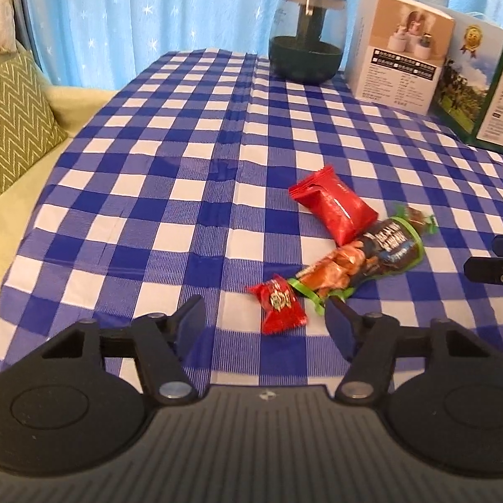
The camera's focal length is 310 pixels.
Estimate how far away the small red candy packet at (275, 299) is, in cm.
18.7
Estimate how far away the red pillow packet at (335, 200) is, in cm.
25.1
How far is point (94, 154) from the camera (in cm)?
27.9
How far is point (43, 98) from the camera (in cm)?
76.8
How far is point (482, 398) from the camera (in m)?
0.047
